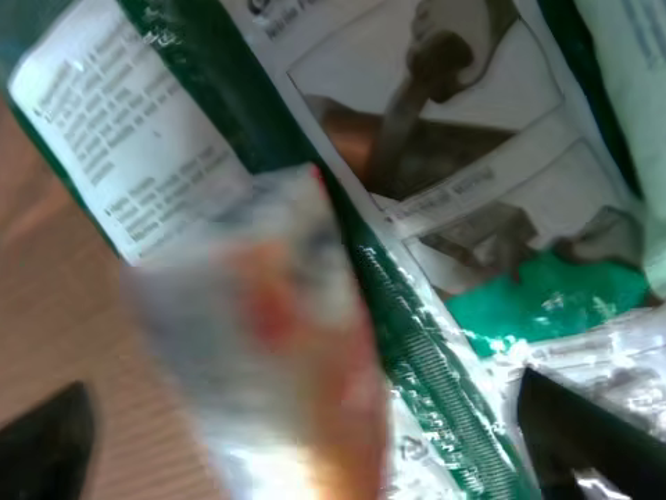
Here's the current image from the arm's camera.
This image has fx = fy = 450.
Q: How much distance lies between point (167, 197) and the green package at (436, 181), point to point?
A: 7.0 cm
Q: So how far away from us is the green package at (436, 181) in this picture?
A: 10.1 cm
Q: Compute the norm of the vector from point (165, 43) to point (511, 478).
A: 14.6 cm
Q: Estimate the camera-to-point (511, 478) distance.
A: 13.0 cm
